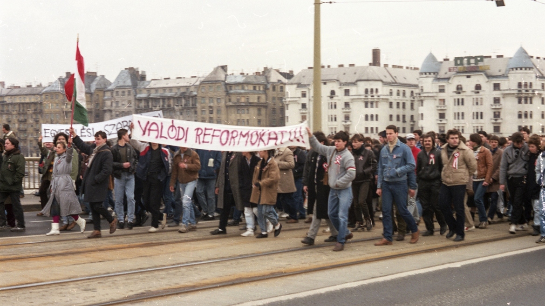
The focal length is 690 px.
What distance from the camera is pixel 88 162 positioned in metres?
12.1

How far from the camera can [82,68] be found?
1255 centimetres

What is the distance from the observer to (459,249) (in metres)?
11.1

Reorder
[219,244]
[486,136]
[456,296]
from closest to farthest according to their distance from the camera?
[456,296]
[219,244]
[486,136]

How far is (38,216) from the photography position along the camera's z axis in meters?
16.1

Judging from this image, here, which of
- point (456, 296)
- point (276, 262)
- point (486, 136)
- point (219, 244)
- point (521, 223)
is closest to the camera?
point (456, 296)

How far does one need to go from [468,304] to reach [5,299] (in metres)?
4.84

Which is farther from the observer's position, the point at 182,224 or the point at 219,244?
the point at 182,224

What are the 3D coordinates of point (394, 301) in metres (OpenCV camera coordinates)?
(1.30, 1.58, 7.38)

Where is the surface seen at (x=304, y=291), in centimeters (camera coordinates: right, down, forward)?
(36, 156, 780)

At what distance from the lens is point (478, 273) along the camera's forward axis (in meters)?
8.92

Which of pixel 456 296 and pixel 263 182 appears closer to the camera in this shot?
pixel 456 296

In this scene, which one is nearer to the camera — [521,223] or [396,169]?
[396,169]

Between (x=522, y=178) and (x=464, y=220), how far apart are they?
67.5 inches

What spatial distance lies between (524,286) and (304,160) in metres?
7.96

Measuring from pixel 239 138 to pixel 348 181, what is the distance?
234cm

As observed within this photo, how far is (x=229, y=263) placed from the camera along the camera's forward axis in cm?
951

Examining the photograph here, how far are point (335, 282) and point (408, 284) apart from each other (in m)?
0.87

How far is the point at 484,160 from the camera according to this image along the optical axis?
1378 centimetres

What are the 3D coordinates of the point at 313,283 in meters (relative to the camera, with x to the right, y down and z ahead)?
(0.48, 1.55, 8.26)

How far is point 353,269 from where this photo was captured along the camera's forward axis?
30.0ft

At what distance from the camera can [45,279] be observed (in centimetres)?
833

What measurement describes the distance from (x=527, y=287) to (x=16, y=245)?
7618 millimetres
